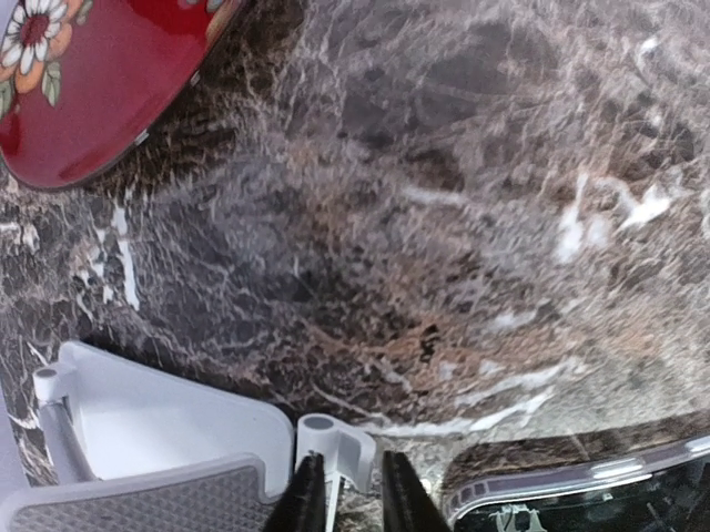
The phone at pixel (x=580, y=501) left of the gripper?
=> nope
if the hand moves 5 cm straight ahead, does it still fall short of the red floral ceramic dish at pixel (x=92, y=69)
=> yep
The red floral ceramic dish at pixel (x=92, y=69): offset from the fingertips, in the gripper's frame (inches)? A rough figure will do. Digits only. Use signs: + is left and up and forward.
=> [4, 4, 3]
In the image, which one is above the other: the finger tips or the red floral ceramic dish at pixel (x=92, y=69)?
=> the red floral ceramic dish at pixel (x=92, y=69)
